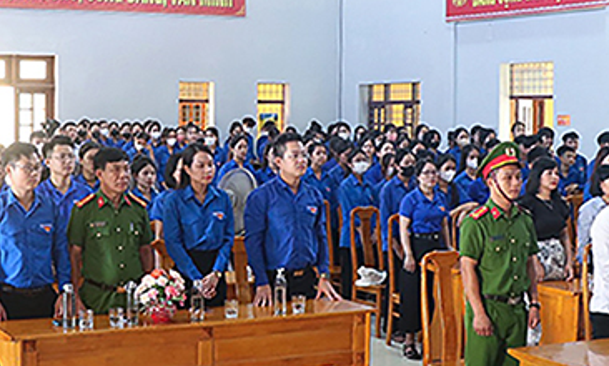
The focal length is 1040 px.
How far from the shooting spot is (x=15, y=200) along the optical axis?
5560mm

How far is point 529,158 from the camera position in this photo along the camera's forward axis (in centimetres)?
1078

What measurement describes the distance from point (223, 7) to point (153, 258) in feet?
39.7

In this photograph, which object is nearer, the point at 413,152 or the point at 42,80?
the point at 413,152

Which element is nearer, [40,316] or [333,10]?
[40,316]

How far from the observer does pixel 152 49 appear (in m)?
17.2

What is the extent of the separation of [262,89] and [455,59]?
358 cm

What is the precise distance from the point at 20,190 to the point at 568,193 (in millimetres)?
6714

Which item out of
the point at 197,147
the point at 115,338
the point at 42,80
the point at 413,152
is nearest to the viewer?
the point at 115,338

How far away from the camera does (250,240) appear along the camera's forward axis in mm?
6374

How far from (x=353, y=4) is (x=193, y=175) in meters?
12.7

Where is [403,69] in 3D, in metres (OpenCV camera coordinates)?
(1.61, -1.89, 17.52)

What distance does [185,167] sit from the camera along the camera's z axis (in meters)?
6.70

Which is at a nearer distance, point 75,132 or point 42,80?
point 75,132

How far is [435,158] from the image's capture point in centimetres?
844

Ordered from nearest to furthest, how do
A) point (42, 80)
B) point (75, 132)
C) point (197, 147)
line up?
point (197, 147) < point (75, 132) < point (42, 80)

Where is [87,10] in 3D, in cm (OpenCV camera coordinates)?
(-351, -280, 1650)

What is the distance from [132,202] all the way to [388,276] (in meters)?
3.39

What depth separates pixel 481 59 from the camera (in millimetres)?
16064

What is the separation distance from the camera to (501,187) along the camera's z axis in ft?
18.5

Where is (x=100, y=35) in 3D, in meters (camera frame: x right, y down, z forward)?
(-3.32, -2.41, 16.67)

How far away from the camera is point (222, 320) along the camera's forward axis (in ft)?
18.4

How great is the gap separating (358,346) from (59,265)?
5.89 feet
